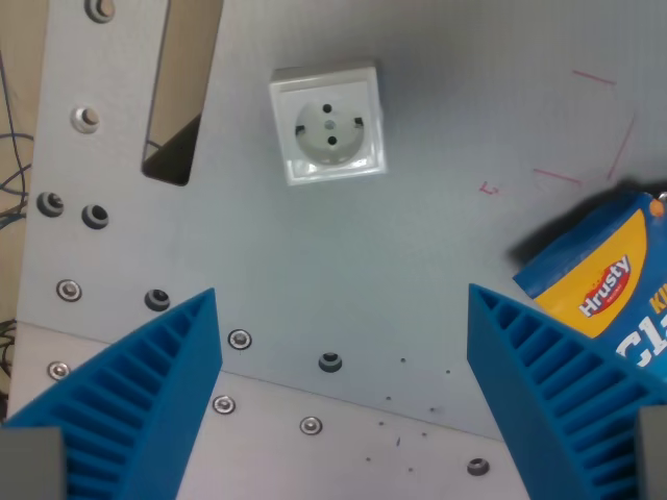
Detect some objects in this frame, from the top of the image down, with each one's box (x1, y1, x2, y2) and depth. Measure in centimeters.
white power socket: [270, 63, 386, 184], 37.3 cm
blue snack bag: [514, 193, 667, 378], 41.5 cm

